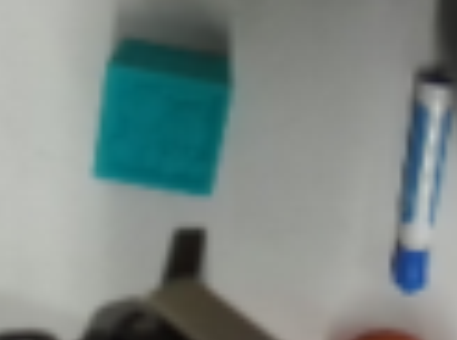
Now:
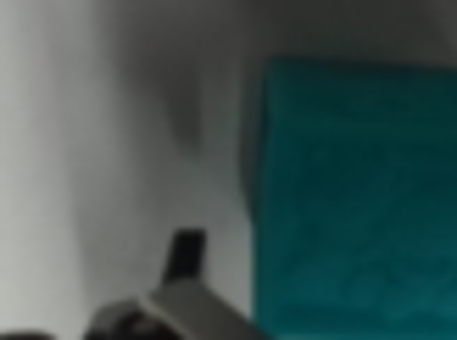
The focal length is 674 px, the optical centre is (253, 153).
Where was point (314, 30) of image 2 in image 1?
[150, 25]
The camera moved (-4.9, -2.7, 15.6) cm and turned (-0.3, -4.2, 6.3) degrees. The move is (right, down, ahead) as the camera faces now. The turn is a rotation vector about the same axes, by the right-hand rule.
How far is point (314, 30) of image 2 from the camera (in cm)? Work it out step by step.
Same point in image 1: (150, 25)
Lens distortion: small
With the camera's turn undone = (150, 25) rotated by (0.3, 4.2, -6.3) degrees = (186, 32)
Parallax in x = 186 - 314 = -128 px
Pixels from centre = 186 - 253 = -67 px
Depth = (focal length · move right - pixels from centre · move ahead) / parallax = (674 · (-4.9) - (-67) · 15.6) / (-128) = (-3302.6 - (-1045.2)) / (-128) = -2257.4 / (-128) = 17.6 cm
